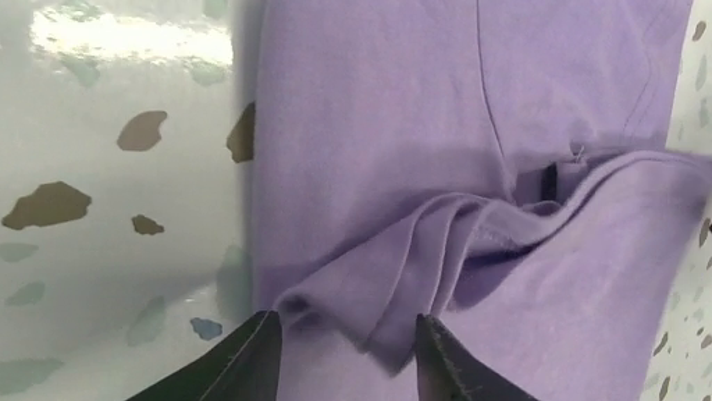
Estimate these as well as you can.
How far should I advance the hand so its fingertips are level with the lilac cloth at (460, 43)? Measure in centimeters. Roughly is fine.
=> around 10cm
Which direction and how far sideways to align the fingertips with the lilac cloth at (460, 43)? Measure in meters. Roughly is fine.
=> right by 0.04m
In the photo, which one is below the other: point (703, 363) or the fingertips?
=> point (703, 363)
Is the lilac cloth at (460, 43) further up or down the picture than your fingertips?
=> up
